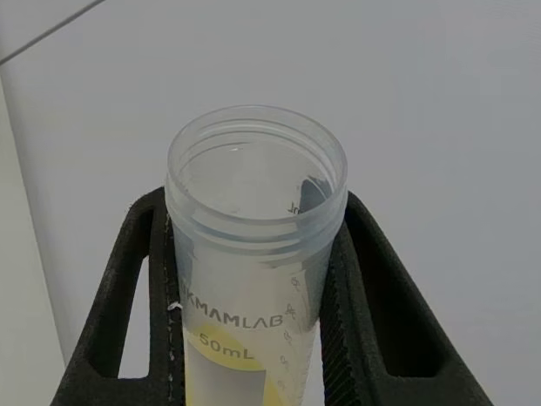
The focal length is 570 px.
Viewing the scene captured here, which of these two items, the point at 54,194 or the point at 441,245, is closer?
the point at 441,245

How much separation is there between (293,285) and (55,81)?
0.36m

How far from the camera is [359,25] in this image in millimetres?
344

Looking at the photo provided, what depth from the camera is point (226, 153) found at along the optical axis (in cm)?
12.7

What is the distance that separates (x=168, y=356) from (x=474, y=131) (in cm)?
26.8

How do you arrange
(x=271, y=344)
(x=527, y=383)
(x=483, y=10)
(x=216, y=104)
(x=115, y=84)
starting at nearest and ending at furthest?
(x=271, y=344), (x=527, y=383), (x=483, y=10), (x=216, y=104), (x=115, y=84)

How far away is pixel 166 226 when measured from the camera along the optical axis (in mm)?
118

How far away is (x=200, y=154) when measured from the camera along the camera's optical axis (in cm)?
12.4

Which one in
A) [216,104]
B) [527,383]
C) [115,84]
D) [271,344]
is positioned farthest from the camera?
[115,84]

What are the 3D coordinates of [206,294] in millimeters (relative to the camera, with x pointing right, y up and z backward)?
(-13, -18, -109)

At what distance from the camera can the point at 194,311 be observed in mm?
114

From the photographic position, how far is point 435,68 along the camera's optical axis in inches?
12.89

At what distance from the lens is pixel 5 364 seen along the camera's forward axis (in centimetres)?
30.7

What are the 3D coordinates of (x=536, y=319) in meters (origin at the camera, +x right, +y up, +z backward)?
(0.129, -0.058, -0.293)

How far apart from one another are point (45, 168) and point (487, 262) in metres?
0.29

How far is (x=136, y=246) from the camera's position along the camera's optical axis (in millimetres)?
113

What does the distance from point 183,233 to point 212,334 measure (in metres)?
0.02

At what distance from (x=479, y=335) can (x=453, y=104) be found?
4.81 inches

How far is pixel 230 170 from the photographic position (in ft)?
0.42

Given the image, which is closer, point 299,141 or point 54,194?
point 299,141

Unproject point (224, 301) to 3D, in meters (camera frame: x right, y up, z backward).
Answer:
(-0.009, -0.019, -0.109)
